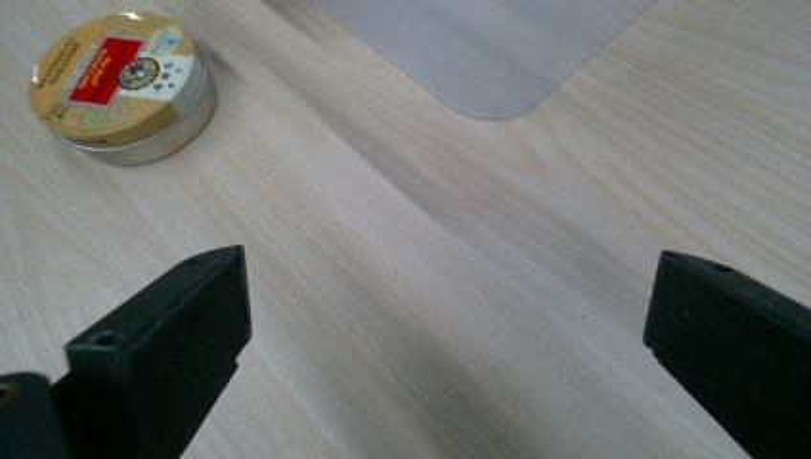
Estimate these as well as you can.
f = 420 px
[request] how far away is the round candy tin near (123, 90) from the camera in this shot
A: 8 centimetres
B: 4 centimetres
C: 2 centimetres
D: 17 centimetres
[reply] D
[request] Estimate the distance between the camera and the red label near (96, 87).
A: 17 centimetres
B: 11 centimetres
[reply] A
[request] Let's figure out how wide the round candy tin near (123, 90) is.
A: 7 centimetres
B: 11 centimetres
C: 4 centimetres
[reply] A
